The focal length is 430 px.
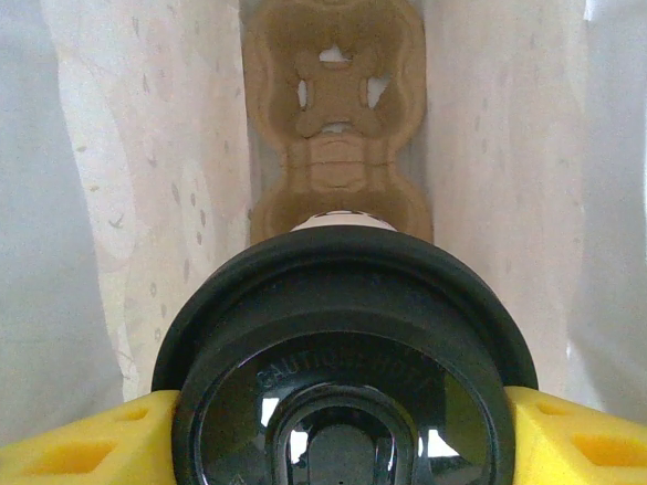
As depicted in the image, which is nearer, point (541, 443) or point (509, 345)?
point (541, 443)

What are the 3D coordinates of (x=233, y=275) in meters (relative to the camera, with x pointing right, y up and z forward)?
(-0.018, -0.007, 0.089)

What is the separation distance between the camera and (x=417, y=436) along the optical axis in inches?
3.22

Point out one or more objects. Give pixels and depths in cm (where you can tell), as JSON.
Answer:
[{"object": "takeout coffee", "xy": [341, 350], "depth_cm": 8.0}, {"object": "brown cardboard cup carrier", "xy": [335, 62]}]

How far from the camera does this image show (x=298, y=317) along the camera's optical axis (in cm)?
7.7

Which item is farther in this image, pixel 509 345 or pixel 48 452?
pixel 509 345

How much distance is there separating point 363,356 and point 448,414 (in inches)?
0.80

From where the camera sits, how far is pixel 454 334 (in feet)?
0.261

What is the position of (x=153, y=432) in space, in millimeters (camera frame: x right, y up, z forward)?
(-30, -34, 77)

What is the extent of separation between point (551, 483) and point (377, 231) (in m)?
0.053

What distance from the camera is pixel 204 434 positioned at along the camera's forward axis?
0.275 ft

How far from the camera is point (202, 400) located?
82 mm

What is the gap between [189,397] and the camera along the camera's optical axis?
8.1 cm

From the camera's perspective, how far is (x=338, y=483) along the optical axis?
84 millimetres

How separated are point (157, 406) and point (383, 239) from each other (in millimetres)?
55

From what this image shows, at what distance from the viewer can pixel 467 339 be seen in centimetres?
8.2

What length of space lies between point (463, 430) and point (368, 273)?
0.116 ft
